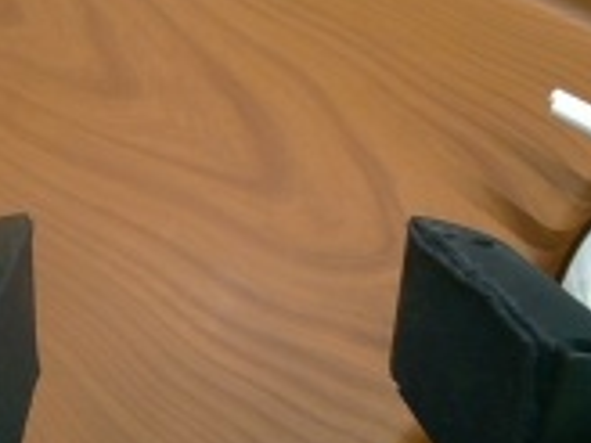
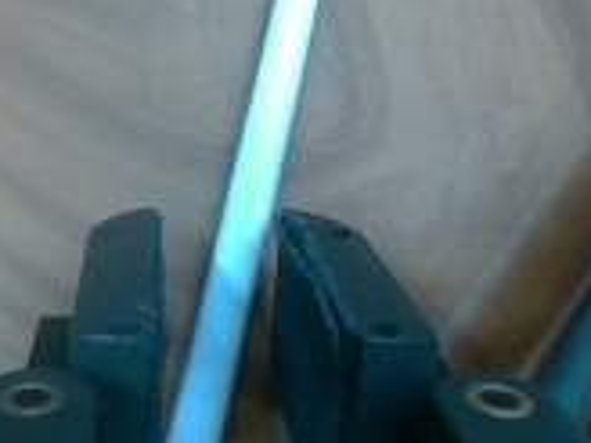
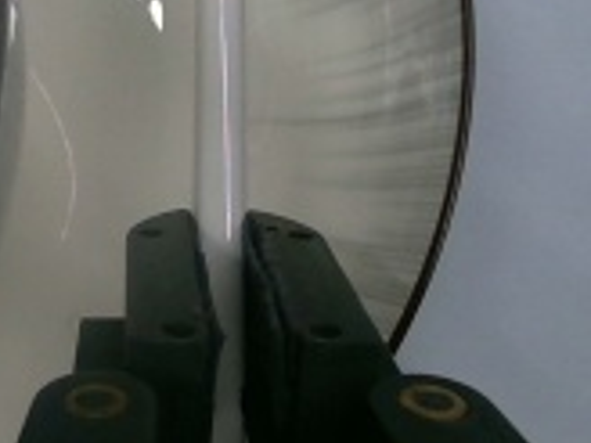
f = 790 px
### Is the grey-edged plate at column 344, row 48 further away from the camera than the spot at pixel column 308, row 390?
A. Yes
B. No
A. Yes

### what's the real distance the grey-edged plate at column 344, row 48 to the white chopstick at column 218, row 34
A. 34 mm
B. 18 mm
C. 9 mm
A. 34 mm

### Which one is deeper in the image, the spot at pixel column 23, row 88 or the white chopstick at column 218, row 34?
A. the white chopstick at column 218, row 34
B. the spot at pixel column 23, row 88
B. the spot at pixel column 23, row 88

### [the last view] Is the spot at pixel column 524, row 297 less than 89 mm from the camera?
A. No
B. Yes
A. No

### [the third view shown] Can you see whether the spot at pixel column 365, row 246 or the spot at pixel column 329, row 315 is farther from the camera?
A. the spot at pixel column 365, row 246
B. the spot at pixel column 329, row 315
A. the spot at pixel column 365, row 246

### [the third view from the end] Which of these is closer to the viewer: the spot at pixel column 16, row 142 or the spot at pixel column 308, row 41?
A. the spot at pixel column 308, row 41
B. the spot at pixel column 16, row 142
B. the spot at pixel column 16, row 142

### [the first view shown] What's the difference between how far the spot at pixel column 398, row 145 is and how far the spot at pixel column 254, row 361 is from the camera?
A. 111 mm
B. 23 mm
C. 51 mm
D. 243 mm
C. 51 mm

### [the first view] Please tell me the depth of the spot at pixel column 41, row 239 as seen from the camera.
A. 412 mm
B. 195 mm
B. 195 mm

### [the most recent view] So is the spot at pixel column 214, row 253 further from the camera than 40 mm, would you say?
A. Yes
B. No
A. Yes

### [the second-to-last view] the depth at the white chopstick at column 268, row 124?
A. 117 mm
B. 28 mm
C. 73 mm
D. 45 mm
A. 117 mm

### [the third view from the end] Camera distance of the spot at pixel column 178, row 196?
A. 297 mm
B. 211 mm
B. 211 mm

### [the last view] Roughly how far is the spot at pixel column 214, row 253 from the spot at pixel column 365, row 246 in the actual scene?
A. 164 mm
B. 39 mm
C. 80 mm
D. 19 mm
B. 39 mm

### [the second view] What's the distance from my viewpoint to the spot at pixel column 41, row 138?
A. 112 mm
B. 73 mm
A. 112 mm

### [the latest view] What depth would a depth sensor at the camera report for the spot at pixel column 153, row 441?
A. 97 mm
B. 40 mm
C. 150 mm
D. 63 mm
D. 63 mm

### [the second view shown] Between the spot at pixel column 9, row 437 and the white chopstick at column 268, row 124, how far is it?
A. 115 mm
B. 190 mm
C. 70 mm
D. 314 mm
C. 70 mm

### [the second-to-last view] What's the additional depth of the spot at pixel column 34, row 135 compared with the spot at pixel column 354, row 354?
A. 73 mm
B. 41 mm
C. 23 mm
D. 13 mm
B. 41 mm

